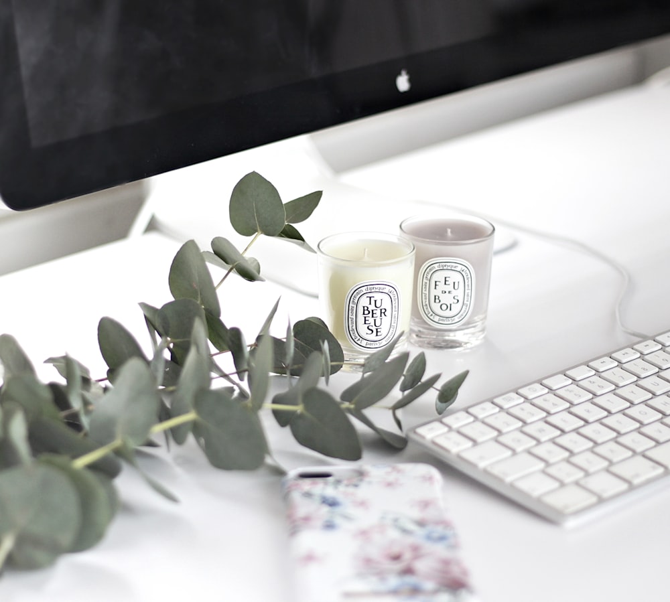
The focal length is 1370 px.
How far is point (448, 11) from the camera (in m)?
0.823
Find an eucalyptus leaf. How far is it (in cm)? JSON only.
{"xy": [189, 390], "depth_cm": 58.0}
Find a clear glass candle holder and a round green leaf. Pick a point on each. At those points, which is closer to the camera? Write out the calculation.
Clear glass candle holder: pixel (366, 290), depth ≈ 68.9 cm
Round green leaf: pixel (228, 431), depth ≈ 57.5 cm
Comparison: 57.5 < 68.9
Closer: round green leaf
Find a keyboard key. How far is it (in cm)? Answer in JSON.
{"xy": [515, 467], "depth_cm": 60.2}
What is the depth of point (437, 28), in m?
0.820
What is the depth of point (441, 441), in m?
0.620
